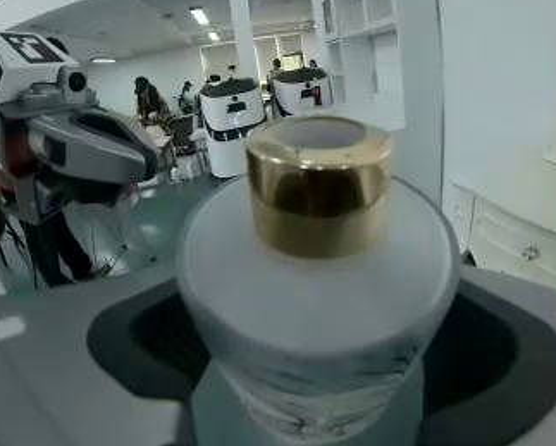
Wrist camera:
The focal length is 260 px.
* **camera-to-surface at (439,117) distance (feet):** 3.9
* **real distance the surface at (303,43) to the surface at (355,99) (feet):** 13.4
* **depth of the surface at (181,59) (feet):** 16.2
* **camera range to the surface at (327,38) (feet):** 5.6
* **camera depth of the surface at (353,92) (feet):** 5.8
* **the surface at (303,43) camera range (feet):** 15.4
